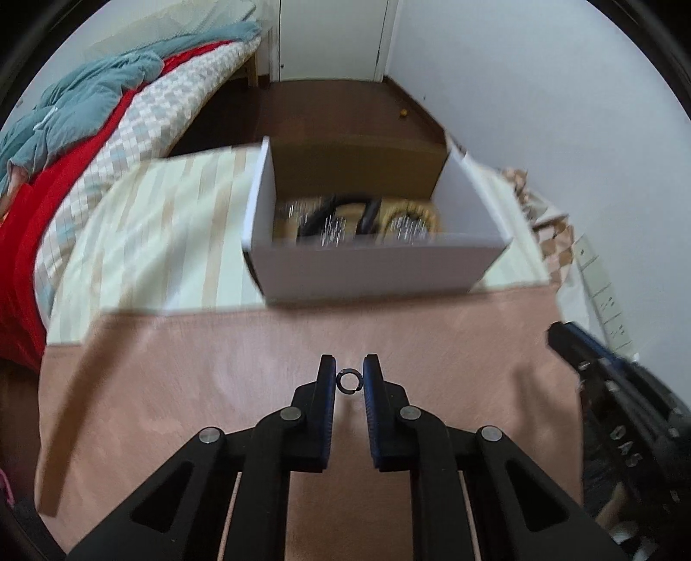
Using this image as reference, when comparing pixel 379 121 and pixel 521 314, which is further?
pixel 379 121

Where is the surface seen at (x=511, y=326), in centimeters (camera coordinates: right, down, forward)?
(15.1, 3.1, 21.0)

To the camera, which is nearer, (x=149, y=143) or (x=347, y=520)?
(x=347, y=520)

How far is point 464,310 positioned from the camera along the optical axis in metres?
0.213

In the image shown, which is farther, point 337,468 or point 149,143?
point 149,143

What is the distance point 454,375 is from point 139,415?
247 millimetres

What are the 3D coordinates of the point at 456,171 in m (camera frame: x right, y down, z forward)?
(0.101, -0.113, 0.213)

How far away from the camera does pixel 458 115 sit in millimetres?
1021

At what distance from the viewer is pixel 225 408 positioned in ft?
0.512

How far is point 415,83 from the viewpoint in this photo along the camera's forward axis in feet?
4.270

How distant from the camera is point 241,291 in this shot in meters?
0.200

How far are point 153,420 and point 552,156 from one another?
1.071 meters

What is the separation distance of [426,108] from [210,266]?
166.1 cm

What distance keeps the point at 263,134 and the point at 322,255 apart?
49.97 inches

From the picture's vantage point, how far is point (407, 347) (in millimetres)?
192

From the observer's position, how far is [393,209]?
0.254 metres

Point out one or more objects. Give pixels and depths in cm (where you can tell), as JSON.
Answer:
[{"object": "bead bracelet", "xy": [410, 216]}, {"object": "pink cloth", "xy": [194, 380], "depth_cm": 16.1}, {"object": "white cardboard box", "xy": [372, 272], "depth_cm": 17.6}, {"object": "small black ring", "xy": [348, 381]}, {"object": "black band", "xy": [341, 212]}]

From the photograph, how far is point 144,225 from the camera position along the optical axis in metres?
0.213
